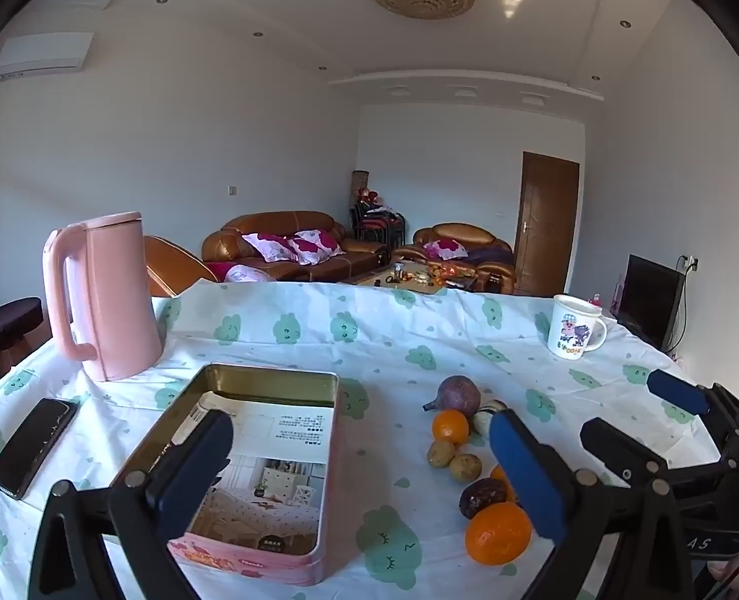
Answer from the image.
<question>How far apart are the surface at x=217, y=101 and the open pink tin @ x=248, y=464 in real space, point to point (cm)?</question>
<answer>Around 315.5 cm</answer>
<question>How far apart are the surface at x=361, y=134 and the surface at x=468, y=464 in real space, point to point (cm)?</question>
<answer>Around 523.3 cm</answer>
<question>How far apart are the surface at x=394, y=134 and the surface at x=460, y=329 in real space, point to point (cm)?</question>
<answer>Around 470.0 cm</answer>
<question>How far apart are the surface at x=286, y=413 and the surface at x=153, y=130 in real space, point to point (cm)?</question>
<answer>Around 265.9 cm</answer>
